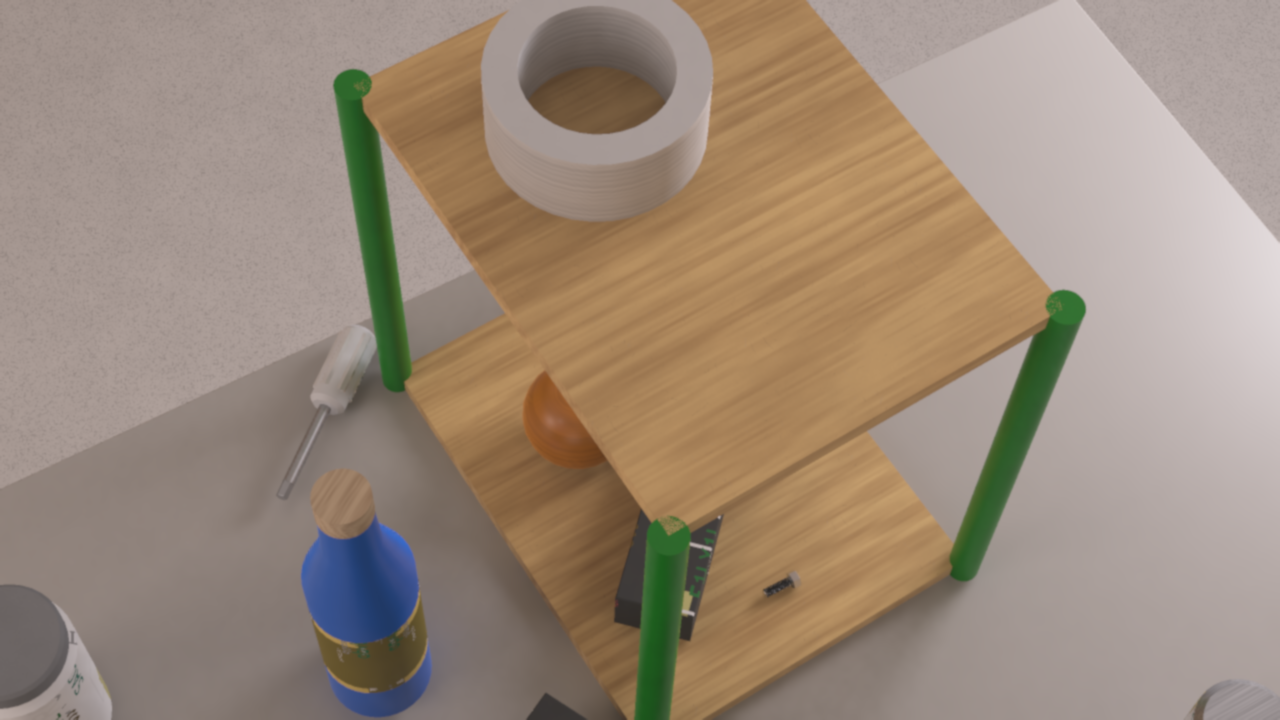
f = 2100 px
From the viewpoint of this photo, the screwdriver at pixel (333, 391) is 1.3 metres away.
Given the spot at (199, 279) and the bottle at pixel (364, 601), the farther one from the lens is the spot at (199, 279).
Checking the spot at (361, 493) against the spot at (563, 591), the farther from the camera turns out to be the spot at (563, 591).
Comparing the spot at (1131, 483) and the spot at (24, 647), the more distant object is the spot at (1131, 483).
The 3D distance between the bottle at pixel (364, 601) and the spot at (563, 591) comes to 0.2 metres.
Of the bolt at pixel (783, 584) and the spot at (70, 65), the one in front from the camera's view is the bolt at pixel (783, 584).
